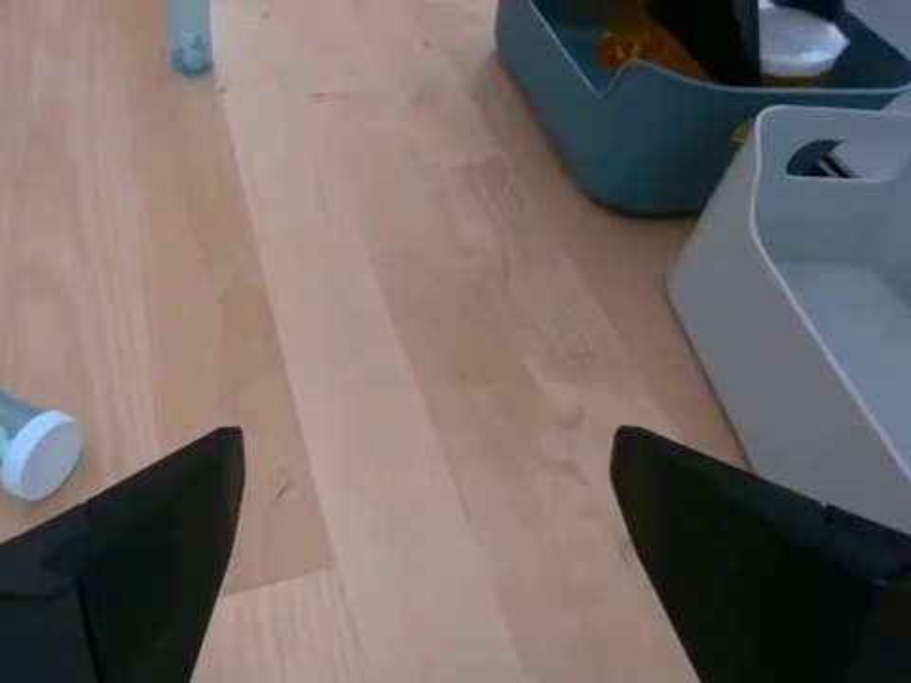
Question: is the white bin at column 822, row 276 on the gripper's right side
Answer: Yes

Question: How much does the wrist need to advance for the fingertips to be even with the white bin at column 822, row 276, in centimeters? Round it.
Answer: 19

